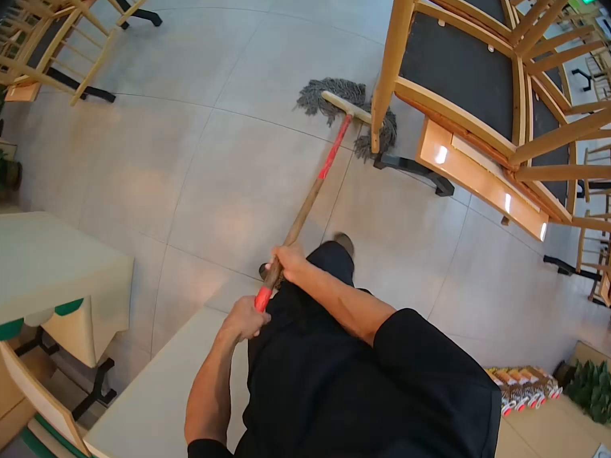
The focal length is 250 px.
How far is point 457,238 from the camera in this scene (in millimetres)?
1285

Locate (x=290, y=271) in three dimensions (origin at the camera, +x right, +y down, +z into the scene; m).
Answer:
(-0.030, 0.090, 0.514)

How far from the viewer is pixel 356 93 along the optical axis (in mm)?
1190

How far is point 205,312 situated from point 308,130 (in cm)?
113.8

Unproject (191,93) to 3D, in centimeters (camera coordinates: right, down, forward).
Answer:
(-61.7, -74.7, 110.3)

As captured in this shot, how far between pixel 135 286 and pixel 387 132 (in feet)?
5.671

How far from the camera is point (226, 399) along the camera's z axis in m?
0.344

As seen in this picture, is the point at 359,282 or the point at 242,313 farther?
the point at 359,282

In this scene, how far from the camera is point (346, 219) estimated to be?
1264 millimetres

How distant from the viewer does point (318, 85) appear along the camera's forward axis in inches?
46.63

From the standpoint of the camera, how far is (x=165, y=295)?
4.131 ft

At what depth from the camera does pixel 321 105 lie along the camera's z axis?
3.944 ft

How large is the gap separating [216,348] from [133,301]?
131.1 centimetres

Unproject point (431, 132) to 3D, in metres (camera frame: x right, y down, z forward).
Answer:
(0.308, -0.237, 0.516)

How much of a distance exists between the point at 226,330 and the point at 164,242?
1061 millimetres

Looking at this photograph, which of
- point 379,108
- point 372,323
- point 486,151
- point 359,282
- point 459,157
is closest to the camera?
point 372,323

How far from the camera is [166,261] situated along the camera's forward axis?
1.249 metres

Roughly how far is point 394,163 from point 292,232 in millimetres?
774

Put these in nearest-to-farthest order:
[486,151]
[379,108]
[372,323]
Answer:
[372,323], [486,151], [379,108]

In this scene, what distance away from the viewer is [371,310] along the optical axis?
0.413 m

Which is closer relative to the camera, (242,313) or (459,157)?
(242,313)

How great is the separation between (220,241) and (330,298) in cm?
96.1
